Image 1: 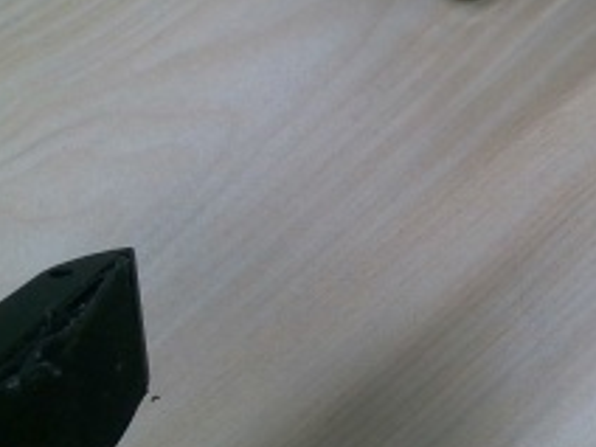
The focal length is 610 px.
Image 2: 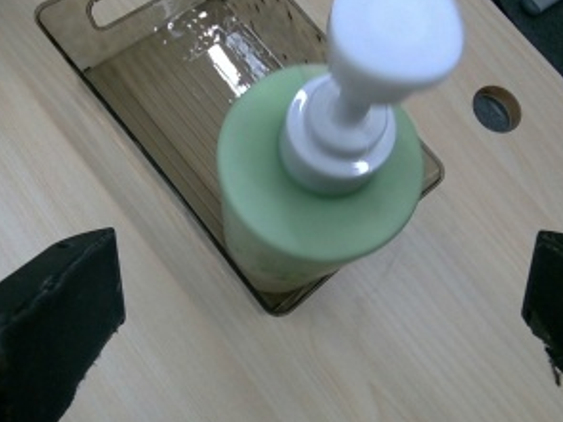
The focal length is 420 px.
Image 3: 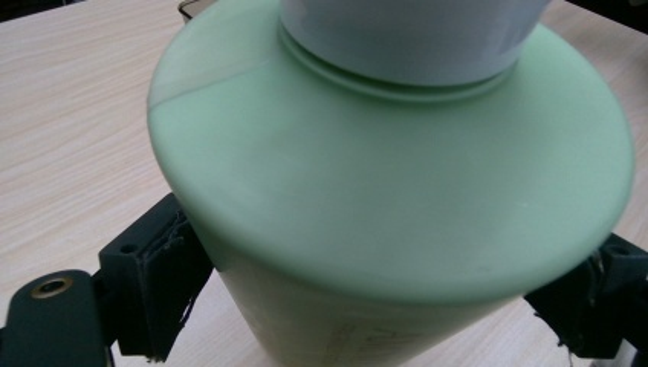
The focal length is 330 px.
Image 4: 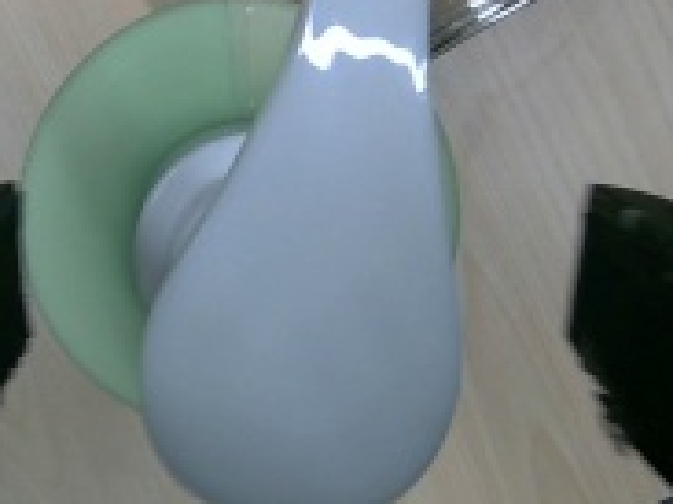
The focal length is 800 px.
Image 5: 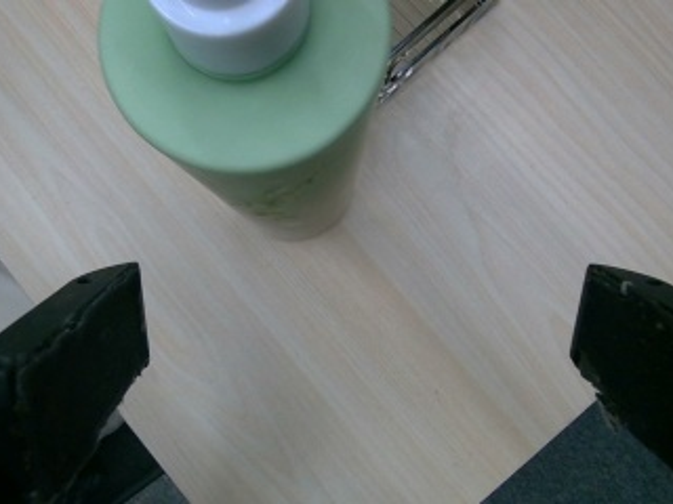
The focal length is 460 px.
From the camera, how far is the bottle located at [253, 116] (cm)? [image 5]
11.5 cm
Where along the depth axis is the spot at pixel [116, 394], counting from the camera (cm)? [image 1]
8.6 cm
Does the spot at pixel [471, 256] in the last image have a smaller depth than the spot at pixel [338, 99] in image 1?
no
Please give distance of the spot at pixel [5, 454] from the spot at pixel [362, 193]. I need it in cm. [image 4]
28.1 cm
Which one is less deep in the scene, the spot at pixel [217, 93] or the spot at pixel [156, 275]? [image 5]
the spot at pixel [217, 93]
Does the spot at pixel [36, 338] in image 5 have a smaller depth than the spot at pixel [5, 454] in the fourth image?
yes
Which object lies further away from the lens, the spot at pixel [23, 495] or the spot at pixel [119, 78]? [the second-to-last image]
the spot at pixel [23, 495]
